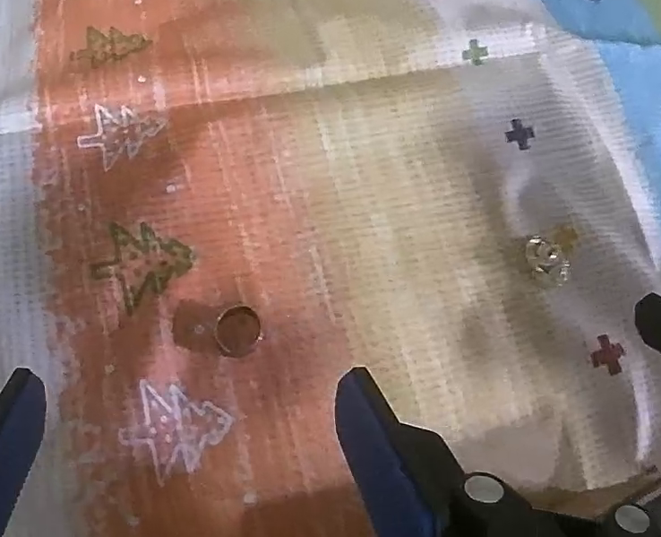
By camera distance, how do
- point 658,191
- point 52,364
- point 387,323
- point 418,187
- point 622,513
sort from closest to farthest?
point 622,513
point 52,364
point 387,323
point 418,187
point 658,191

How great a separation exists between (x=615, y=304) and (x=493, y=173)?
0.09 metres

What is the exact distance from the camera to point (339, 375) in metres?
0.21

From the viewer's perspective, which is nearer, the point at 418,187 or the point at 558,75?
the point at 418,187

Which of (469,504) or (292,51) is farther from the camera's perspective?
(292,51)

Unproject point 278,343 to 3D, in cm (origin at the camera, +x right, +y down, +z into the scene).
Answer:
(-2.0, 2.9, 21.1)

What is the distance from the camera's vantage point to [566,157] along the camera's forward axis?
26.7cm

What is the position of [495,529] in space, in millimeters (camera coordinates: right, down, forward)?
(27, 39, 75)

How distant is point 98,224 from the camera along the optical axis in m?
0.21

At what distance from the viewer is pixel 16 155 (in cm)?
21.8

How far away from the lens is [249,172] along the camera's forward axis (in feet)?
0.78

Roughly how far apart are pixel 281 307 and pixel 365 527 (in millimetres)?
93

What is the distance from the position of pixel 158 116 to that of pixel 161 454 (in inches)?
5.93

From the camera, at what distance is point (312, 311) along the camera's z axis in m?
0.22

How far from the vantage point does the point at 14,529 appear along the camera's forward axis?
6.26 inches

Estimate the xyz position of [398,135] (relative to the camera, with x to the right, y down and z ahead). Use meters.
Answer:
(0.034, -0.062, 0.256)

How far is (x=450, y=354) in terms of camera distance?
8.78 inches

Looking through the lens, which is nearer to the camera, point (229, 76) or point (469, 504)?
point (469, 504)

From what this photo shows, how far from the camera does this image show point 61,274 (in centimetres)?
20.3

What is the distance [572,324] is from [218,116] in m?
0.19

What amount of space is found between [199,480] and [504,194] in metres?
0.18

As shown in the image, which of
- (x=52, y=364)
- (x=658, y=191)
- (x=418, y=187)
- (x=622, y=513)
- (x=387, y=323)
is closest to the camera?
(x=622, y=513)

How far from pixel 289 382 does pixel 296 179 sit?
8.8 centimetres
